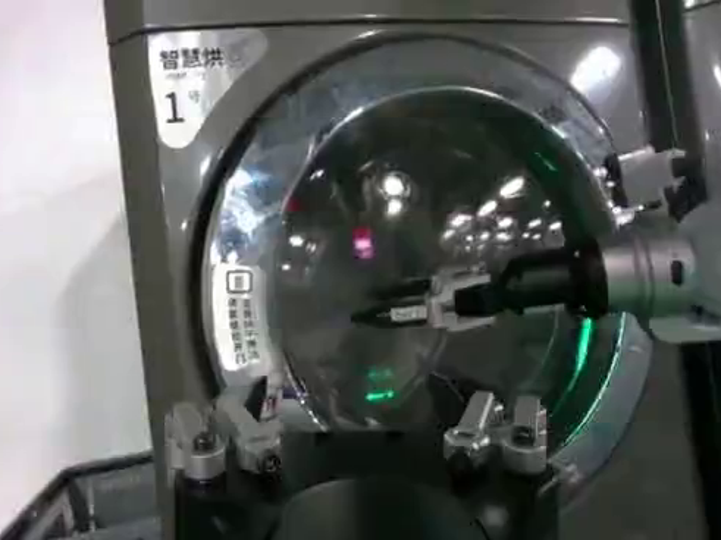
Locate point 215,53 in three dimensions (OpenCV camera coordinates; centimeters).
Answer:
(-15.5, -23.0, 50.7)

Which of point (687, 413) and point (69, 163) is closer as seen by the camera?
point (687, 413)

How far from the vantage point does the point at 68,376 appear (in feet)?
3.606

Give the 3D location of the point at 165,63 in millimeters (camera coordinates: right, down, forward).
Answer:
(-204, -214, 493)

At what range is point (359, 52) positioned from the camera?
55.7 cm

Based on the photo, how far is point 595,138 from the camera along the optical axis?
2.021 ft

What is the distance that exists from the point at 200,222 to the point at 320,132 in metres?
0.163

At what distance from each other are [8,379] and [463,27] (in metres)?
1.185

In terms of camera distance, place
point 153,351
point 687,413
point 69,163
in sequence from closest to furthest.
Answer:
point 153,351 < point 687,413 < point 69,163

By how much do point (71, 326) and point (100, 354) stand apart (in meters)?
0.095

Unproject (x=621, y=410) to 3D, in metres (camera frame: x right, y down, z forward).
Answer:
(0.320, 0.172, 0.610)

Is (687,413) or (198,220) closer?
(198,220)

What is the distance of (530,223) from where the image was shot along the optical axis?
63.2 cm

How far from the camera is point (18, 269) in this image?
42.82 inches

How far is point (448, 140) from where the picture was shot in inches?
23.83

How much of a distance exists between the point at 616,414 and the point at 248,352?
17.72 inches

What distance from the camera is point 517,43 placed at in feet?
2.040

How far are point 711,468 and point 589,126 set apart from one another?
1.706ft

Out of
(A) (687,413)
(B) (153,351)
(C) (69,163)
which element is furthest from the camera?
(C) (69,163)

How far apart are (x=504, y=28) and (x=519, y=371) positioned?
1.415ft

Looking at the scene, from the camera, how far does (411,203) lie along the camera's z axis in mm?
594

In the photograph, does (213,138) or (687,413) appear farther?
(687,413)

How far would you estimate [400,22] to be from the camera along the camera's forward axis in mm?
575
